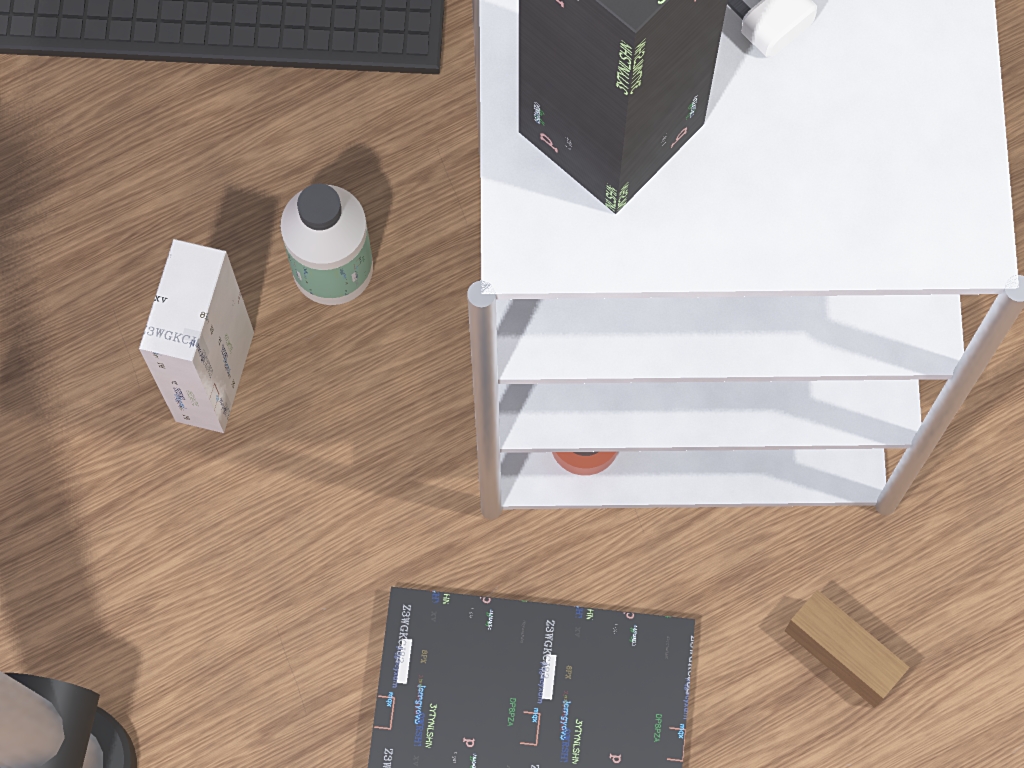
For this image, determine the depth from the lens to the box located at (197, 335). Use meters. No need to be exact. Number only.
1.5
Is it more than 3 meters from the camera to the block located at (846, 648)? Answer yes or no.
No
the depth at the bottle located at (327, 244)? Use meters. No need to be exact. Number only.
1.6
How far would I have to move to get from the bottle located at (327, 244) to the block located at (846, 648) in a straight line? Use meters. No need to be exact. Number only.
0.5
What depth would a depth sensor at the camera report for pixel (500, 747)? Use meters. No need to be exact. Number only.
1.5
